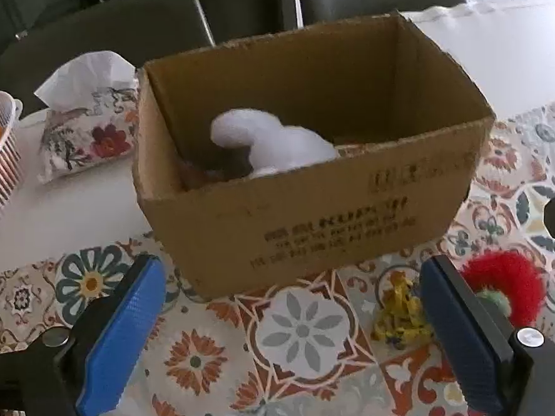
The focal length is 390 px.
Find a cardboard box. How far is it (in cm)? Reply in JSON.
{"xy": [375, 81], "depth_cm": 36.5}
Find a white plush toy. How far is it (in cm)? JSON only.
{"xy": [277, 146], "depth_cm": 28.6}
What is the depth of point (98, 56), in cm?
39.6
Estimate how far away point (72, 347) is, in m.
0.069
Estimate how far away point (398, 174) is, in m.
0.236
